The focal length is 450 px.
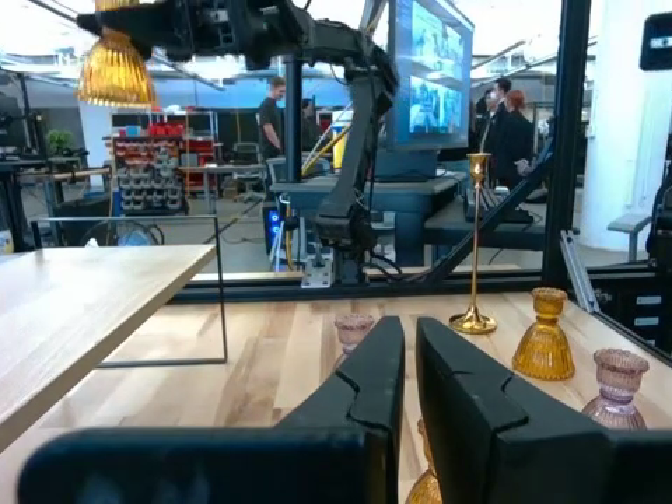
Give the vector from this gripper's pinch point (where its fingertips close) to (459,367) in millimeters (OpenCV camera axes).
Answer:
(3, 0, -32)

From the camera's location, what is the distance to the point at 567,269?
0.748 m

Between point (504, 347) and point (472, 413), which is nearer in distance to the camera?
point (472, 413)

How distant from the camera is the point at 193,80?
4242 mm

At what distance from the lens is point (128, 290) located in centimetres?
39.8

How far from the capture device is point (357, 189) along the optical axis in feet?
2.436

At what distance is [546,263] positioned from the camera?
2.565ft

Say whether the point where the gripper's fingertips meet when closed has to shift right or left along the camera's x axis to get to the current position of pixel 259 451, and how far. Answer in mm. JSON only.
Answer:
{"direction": "left", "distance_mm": 24}

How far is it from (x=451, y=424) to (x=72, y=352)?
28.6cm

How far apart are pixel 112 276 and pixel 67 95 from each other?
15.258 ft

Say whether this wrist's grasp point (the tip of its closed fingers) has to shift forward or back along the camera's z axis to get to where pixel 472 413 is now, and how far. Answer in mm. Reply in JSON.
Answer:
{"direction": "back", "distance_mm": 44}

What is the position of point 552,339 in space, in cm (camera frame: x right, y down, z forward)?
(25.4, 10.3, 51.4)

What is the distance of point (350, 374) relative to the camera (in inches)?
2.95

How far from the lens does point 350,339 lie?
1.578 ft

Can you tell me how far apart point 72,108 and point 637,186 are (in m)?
4.743

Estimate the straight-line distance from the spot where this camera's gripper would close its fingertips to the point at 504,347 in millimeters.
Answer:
553

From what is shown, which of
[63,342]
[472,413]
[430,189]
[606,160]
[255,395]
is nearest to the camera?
[472,413]

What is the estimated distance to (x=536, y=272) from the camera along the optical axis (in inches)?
32.37

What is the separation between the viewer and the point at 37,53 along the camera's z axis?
4187mm

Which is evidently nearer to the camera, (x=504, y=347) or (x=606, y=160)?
(x=504, y=347)

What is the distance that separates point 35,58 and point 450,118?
14.358 feet

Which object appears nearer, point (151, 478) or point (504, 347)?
point (151, 478)

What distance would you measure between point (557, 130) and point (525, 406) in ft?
2.505

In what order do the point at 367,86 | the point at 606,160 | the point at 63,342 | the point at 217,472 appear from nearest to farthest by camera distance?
the point at 217,472 → the point at 63,342 → the point at 367,86 → the point at 606,160

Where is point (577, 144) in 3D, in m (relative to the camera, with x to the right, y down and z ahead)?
(0.395, -0.175, 0.713)

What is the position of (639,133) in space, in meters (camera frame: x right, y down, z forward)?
(2.039, -0.798, 2.897)

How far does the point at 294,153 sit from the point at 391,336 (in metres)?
1.183
